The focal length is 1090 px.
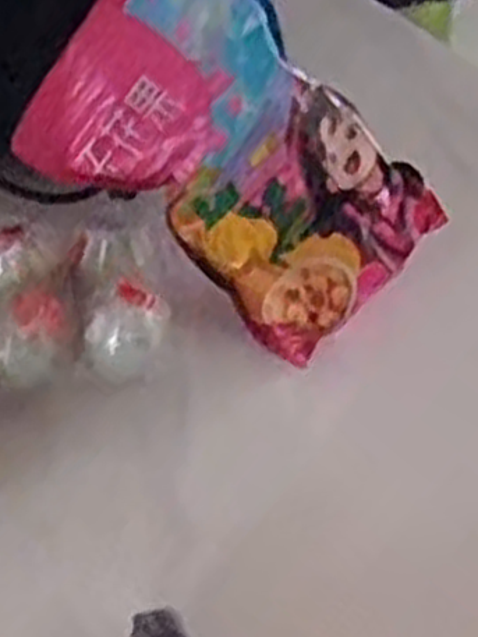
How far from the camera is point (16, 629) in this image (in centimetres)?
52.3

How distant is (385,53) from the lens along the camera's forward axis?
0.773 metres

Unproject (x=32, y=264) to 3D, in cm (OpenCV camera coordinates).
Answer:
(-11.2, -2.9, 59.1)

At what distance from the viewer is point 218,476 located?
601mm

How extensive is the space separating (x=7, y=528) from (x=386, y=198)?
28.7cm

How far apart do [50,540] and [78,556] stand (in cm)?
1.7

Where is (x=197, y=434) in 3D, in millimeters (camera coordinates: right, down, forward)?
(-23, 65, 604)

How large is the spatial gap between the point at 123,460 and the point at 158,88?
20.0 cm

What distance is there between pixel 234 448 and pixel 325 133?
182 millimetres

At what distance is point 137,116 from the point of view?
1.907 feet

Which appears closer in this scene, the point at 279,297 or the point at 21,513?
the point at 21,513

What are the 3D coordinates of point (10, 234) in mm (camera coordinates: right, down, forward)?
(-125, -45, 593)

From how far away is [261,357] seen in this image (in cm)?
63.1

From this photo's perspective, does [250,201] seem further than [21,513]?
Yes

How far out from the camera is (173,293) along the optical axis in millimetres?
617

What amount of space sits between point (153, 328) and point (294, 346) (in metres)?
0.095

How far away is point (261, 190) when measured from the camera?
60.7 centimetres

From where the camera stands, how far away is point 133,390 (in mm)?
601

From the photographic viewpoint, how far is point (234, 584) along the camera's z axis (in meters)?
0.574

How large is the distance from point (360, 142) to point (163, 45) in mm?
124
